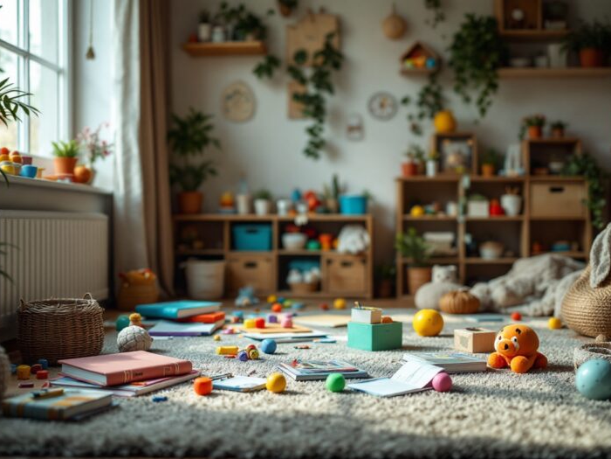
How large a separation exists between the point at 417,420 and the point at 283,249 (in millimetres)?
3461

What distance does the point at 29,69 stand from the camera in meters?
3.88

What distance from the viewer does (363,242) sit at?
490 cm

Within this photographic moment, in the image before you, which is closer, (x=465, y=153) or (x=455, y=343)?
(x=455, y=343)

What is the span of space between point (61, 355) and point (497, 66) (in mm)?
4054

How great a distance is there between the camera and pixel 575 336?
317cm

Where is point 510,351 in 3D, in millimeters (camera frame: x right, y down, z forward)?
(779, 465, 2429)

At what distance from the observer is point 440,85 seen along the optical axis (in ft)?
17.4

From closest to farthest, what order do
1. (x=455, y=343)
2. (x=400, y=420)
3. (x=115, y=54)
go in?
(x=400, y=420) → (x=455, y=343) → (x=115, y=54)

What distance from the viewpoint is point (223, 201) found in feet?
17.1

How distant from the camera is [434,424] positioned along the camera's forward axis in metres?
1.72

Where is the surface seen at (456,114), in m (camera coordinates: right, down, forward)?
(1.26, -0.96, 5.32)

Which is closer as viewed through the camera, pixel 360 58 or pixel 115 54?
pixel 115 54

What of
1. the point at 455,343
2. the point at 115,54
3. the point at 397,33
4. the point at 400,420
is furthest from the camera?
the point at 397,33

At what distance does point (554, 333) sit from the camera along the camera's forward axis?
326 cm

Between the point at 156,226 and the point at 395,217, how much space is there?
198cm

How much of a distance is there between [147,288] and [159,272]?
0.65 m

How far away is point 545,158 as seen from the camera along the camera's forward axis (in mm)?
5327

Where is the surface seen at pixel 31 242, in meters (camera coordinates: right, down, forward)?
(-1.35, 0.06, 3.11)

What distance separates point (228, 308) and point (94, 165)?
1.39 metres

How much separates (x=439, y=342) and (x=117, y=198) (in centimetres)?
251

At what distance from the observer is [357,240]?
4890 mm
